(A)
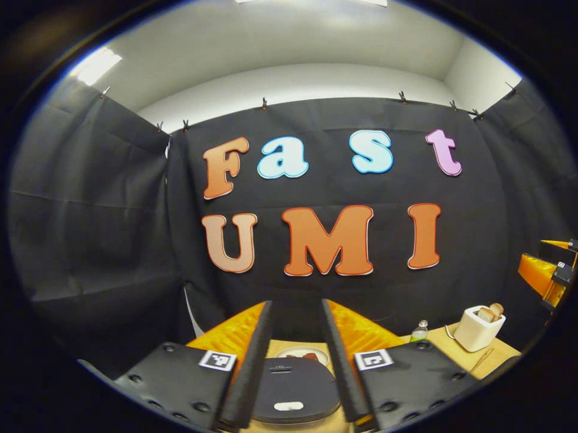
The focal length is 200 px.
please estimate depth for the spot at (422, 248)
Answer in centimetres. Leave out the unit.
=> 61.1
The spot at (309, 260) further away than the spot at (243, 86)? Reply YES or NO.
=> NO
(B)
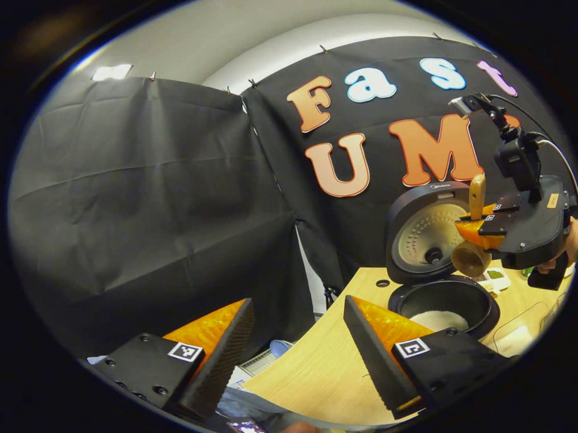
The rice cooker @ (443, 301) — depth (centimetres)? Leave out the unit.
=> 33.1
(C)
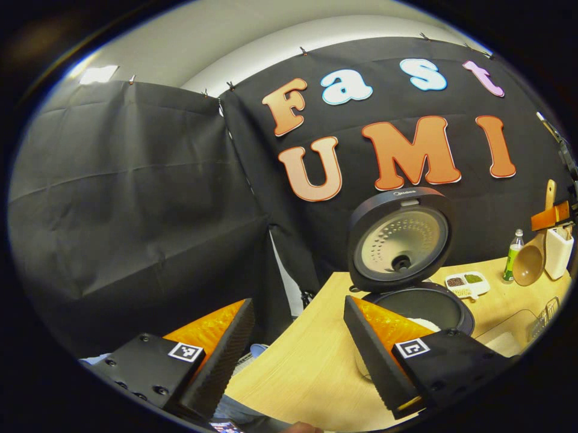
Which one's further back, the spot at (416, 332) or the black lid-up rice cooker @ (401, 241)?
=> black lid-up rice cooker @ (401, 241)
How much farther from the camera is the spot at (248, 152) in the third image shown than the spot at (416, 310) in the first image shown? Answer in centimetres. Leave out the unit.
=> 51.3
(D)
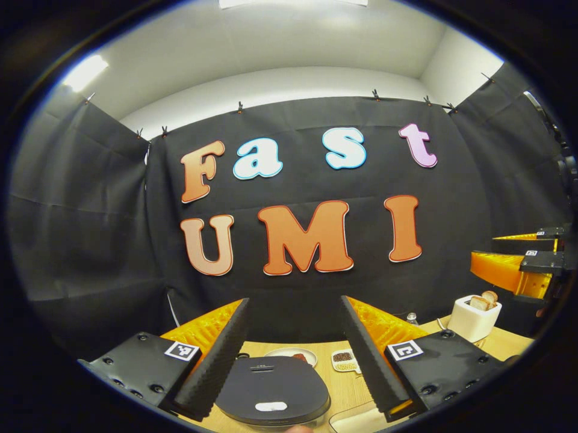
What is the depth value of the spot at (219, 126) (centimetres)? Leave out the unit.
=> 97.3
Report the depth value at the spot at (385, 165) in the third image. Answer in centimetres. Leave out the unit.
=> 68.1
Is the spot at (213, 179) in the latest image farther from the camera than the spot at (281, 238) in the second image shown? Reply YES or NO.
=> NO
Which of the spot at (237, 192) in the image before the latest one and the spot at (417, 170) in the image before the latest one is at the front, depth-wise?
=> spot at (417, 170) in the image before the latest one
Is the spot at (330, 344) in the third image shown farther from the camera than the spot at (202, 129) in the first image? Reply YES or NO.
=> NO
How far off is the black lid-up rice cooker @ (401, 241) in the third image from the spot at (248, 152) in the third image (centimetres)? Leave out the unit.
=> 99.7
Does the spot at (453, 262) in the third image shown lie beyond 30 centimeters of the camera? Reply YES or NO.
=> YES
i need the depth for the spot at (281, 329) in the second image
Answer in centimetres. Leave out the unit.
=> 111.7
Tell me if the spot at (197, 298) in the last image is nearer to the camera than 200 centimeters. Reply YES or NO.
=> YES
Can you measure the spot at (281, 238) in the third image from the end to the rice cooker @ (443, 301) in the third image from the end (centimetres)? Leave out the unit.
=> 87.9
